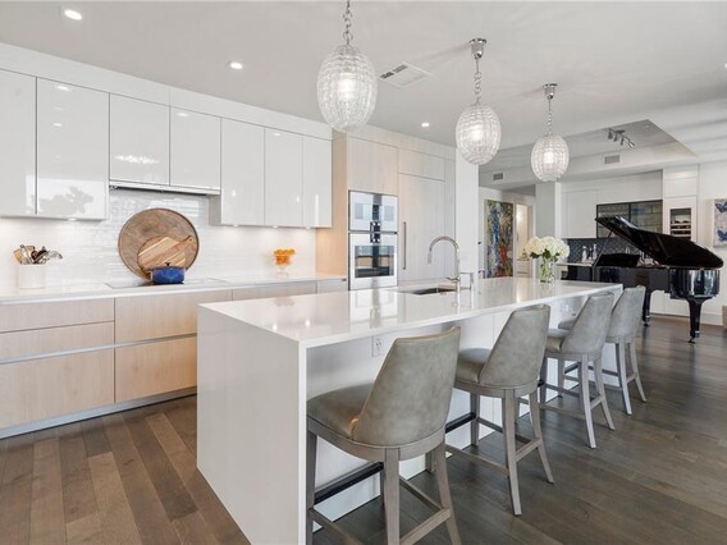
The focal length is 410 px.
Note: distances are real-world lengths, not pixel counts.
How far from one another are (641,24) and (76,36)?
3651 millimetres

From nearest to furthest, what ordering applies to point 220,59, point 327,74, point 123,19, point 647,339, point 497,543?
point 497,543, point 327,74, point 123,19, point 220,59, point 647,339

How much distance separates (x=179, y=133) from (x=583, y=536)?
393cm

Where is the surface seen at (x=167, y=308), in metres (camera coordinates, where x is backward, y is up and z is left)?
(-3.27, -0.29, 1.55)

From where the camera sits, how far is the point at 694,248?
17.2ft

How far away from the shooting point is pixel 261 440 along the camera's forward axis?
5.34ft

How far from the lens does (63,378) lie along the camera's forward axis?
2849mm

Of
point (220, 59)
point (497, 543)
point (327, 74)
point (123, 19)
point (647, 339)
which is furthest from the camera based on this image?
point (647, 339)

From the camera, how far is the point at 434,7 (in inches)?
94.2

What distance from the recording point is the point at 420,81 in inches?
135

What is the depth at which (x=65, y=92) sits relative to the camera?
307 cm

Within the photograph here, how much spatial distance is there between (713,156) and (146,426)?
7.90 m

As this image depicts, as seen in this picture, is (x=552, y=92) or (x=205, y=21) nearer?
(x=205, y=21)

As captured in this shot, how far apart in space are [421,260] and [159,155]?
3.16 m

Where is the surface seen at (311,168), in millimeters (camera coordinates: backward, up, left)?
(-4527, 1146, 568)

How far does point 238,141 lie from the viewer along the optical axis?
397 centimetres

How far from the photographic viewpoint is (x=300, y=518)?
55.6 inches

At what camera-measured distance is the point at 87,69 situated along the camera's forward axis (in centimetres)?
315

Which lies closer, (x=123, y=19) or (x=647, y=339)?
(x=123, y=19)

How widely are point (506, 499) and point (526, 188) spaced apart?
9006 millimetres

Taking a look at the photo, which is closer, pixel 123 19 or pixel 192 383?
pixel 123 19

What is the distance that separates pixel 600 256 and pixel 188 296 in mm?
5696

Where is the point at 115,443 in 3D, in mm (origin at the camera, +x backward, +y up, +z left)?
(-2636, -1087, 1574)
